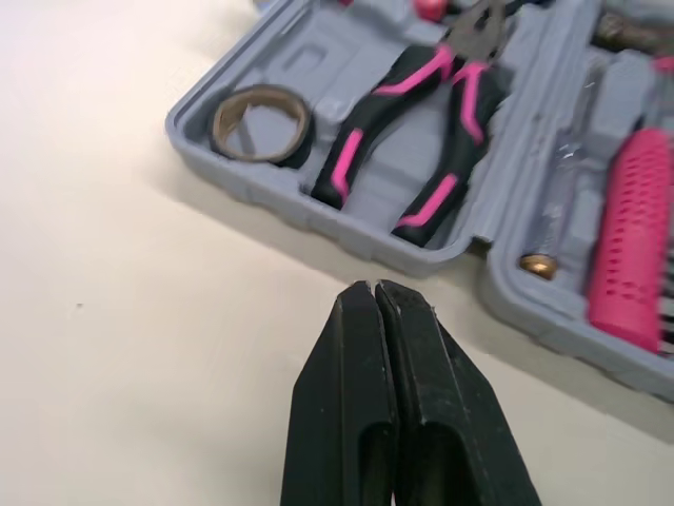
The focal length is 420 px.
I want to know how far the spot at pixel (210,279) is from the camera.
Close to 14.5 cm.

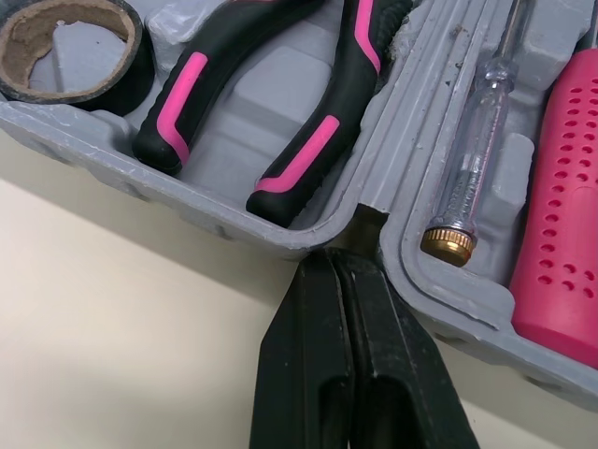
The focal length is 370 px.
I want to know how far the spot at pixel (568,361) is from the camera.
Close to 7.8 cm.

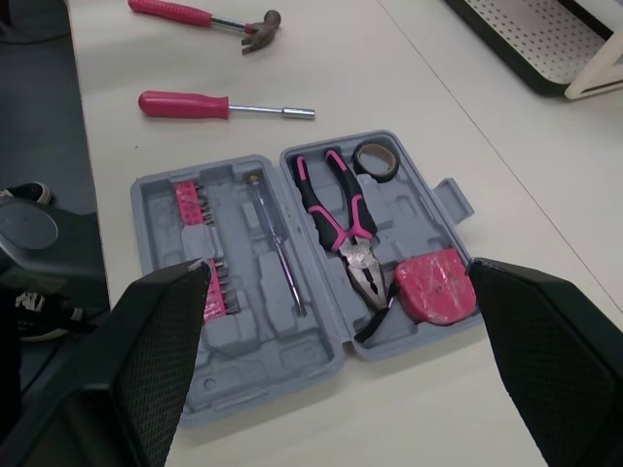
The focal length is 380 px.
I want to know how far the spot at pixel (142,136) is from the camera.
Close to 36.5 cm.

